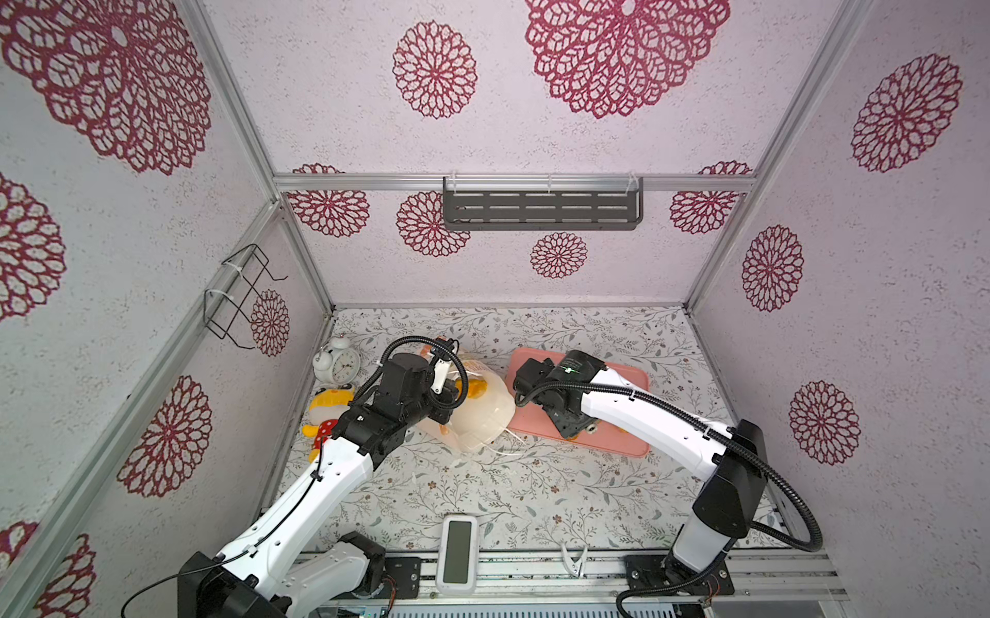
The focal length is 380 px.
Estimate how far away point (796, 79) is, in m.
0.79
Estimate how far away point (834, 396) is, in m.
0.77
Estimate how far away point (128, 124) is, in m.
0.59
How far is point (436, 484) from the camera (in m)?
0.88
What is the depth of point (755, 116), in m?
0.85
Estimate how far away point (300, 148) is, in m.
0.90
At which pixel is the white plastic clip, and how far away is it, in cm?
(575, 569), 75.3 cm
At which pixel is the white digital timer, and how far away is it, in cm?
(457, 572), 72.4 cm
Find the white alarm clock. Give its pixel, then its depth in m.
(339, 364), 0.999 m
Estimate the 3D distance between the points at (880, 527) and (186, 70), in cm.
149.5
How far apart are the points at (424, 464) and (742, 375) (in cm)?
88.4
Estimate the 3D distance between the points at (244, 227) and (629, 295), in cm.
109.7
